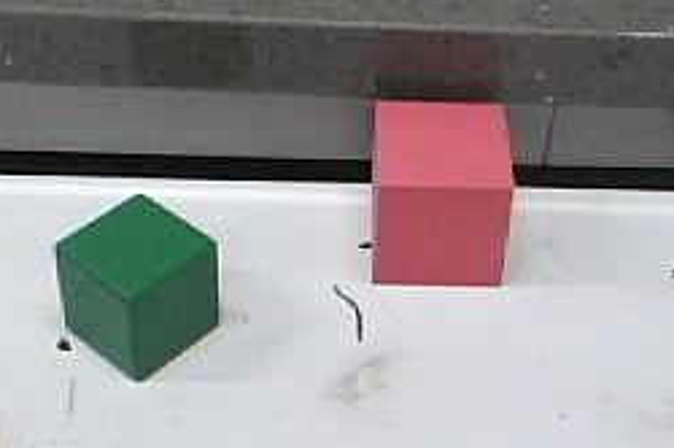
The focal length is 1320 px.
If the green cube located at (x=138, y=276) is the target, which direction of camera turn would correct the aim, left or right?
left
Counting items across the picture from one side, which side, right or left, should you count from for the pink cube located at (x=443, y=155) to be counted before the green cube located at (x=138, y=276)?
right
